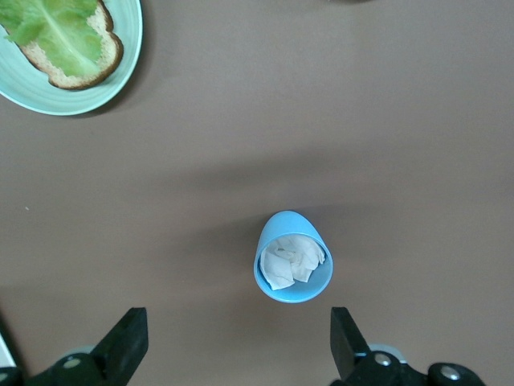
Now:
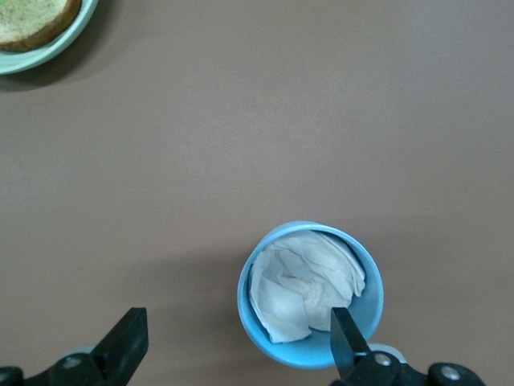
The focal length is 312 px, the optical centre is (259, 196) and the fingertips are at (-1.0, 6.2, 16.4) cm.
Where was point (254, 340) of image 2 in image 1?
[261, 288]
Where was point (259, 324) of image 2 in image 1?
[264, 280]
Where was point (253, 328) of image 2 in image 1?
[261, 281]
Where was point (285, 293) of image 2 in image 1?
[279, 260]
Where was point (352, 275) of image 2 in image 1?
[318, 253]
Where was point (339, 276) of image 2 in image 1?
[311, 251]
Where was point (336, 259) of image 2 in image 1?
[309, 243]
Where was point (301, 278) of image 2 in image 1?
[289, 250]
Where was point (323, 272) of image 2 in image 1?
[302, 249]
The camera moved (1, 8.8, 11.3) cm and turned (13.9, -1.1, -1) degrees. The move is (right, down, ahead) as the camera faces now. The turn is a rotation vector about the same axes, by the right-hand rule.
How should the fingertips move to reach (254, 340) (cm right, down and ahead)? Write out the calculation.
Same point in image 1: (261, 288)
Lens distortion: small
Without the rotation = (261, 288) rotated by (-13.9, 1.1, 1) degrees = (265, 379)
Disparity in y = 379 - 340 = 39 px
Pixels from centre = 379 - 196 = 183 px
Depth = (focal length * move down - pixels from centre * move ahead) / disparity = (312 * 8.8 - 183 * 11.3) / 39 = (2745.6 - 2067.9) / 39 = 677.7 / 39 = 17.4 cm
Right of the camera = (x - centre x) * depth / focal length = (254 - 259) * 17.4 / 312 = -0.3 cm
Down from the camera = (y - centre y) * depth / focal length = (340 - 196) * 17.4 / 312 = 8.0 cm
Offset = (right, down, depth) - fingertips = (-0.3, 8.0, 17.4) - (-1.0, 6.2, 16.4) = (0.7, 1.8, 1.0) cm
Would the fingertips close on that exact spot? no
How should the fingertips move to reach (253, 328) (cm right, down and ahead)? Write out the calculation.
Same point in image 1: (261, 281)
Lens distortion: small
Without the rotation = (261, 281) rotated by (-13.9, 1.1, 1) degrees = (265, 370)
Disparity in y = 370 - 328 = 42 px
Pixels from centre = 370 - 196 = 174 px
Depth = (focal length * move down - pixels from centre * move ahead) / disparity = (312 * 8.8 - 174 * 11.3) / 42 = (2745.6 - 1966.2) / 42 = 779.4 / 42 = 18.6 cm
Right of the camera = (x - centre x) * depth / focal length = (253 - 259) * 18.6 / 312 = -0.4 cm
Down from the camera = (y - centre y) * depth / focal length = (328 - 196) * 18.6 / 312 = 7.9 cm
Offset = (right, down, depth) - fingertips = (-0.4, 7.9, 18.6) - (-1.0, 6.2, 16.4) = (0.6, 1.7, 2.2) cm
Would the fingertips close on that exact spot? no
